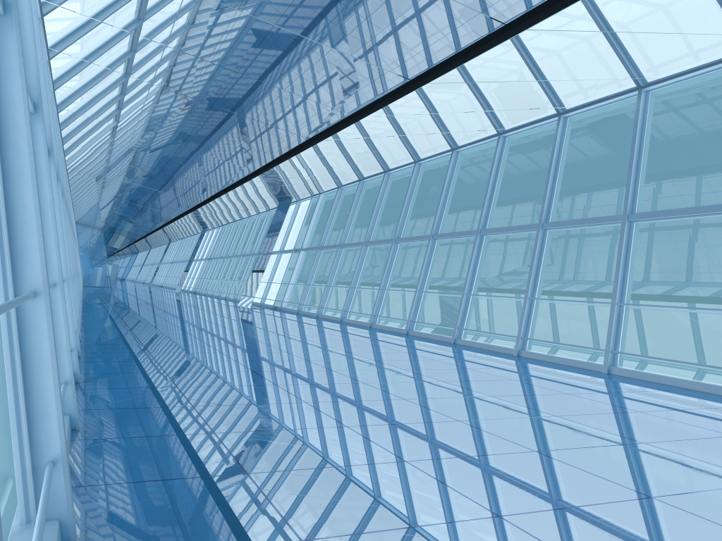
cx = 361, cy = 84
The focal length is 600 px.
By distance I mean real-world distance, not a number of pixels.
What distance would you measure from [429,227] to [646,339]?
21.1 m

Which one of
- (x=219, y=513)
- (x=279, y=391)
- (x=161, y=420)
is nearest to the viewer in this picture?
(x=219, y=513)

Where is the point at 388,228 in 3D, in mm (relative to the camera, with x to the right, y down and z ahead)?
(1804, 9330, 38661)

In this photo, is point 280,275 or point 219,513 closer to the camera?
point 219,513

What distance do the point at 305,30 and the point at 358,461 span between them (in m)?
4.53

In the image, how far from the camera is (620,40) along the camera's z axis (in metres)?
6.95

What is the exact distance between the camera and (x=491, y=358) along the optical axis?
9539 millimetres

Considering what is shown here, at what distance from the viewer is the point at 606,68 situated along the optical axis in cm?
837

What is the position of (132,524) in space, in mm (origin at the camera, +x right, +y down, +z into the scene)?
(-996, 1923, 2607)

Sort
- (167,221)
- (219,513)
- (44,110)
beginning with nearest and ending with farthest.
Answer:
(219,513)
(44,110)
(167,221)

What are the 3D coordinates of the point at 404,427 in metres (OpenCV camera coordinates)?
(0.34, 2.66, 4.62)

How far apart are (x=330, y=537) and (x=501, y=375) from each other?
5.77 metres

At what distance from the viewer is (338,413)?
503 cm

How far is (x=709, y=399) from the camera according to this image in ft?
21.8

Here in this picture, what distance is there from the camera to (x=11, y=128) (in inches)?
106

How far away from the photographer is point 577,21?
5.99 meters

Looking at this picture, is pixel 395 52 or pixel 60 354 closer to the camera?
pixel 60 354

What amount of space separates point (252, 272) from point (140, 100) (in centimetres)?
1519

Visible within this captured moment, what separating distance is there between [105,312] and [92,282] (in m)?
4.79

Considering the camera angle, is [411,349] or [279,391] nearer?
[279,391]

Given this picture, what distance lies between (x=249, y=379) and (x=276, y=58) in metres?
3.87

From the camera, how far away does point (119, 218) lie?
3386 cm

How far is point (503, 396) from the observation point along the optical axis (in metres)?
6.17
